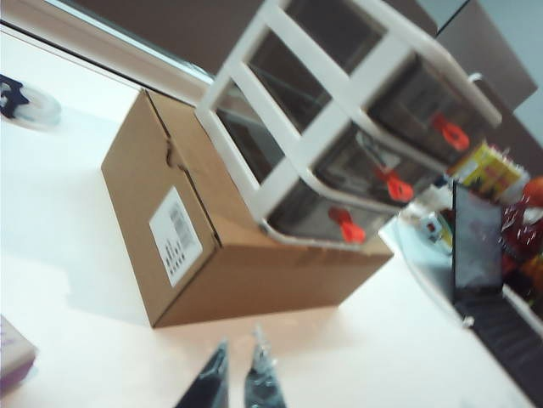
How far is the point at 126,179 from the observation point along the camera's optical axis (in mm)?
317

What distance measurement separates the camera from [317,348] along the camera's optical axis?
367 millimetres

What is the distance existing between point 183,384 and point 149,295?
0.208 ft

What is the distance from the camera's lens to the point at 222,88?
0.329 m

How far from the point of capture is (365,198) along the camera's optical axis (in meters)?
0.309

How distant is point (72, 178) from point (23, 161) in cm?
3.7

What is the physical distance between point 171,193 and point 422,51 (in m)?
0.182

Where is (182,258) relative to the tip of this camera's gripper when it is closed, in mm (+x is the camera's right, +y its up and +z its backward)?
(-53, 3, -157)

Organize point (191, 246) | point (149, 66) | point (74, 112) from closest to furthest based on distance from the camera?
point (191, 246)
point (74, 112)
point (149, 66)

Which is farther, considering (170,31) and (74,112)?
(170,31)

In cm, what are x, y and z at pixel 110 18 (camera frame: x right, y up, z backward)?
(-26.5, 29.4, -61.0)

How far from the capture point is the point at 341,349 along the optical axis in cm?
38.6

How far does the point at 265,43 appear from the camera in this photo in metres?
0.309

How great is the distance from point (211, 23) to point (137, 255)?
503 mm

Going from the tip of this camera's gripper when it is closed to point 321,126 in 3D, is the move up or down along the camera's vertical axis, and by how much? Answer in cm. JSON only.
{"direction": "up", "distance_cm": 8.9}

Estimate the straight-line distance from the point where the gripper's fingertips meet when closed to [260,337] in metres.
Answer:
0.247

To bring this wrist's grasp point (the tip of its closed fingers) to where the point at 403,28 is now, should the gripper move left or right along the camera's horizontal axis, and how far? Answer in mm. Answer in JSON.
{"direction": "right", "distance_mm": 80}

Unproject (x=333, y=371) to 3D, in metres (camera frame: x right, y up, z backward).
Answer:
(0.050, -0.153, -0.354)

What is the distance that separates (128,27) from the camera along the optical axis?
627 millimetres

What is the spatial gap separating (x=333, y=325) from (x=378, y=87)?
26.9cm

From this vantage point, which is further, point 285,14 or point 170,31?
point 170,31

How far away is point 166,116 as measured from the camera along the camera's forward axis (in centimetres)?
30.8

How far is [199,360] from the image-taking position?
0.275 m

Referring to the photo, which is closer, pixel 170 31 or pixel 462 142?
pixel 462 142

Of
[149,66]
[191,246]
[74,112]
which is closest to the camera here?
[191,246]

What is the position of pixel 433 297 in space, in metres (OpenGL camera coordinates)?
(0.258, -0.154, -0.642)

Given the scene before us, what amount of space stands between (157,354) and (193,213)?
9.7 cm
